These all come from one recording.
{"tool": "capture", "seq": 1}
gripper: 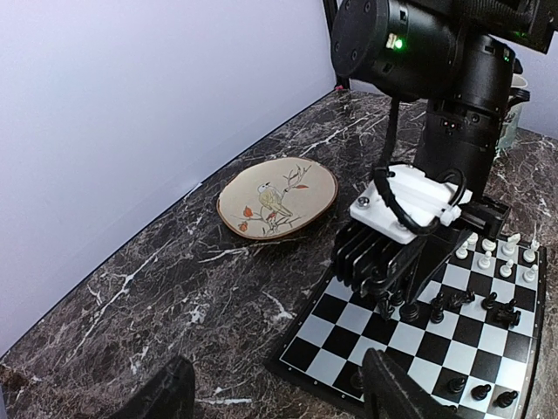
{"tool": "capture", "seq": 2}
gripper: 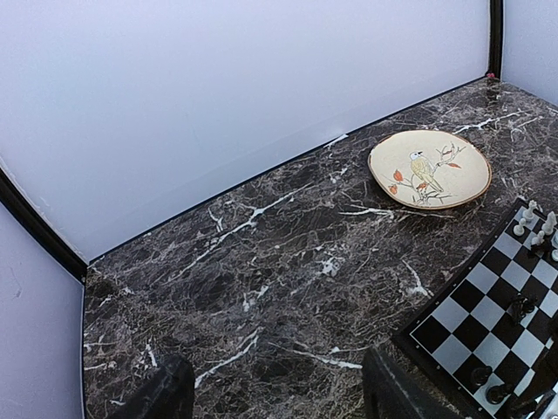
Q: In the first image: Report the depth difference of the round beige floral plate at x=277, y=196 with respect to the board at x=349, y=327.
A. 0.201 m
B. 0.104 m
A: A
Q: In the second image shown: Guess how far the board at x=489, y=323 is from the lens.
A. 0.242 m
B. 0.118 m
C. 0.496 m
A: A
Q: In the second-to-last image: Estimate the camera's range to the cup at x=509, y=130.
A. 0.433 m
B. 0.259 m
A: A
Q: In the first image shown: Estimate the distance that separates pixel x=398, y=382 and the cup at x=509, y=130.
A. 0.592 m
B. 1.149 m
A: A
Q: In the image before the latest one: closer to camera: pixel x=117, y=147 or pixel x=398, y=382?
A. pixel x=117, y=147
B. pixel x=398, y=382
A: B
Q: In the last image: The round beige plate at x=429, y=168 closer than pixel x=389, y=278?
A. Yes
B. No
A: B
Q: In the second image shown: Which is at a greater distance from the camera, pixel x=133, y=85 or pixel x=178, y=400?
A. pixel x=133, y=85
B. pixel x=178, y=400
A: A
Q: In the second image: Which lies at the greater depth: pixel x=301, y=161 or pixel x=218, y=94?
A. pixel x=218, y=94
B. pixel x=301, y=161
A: B
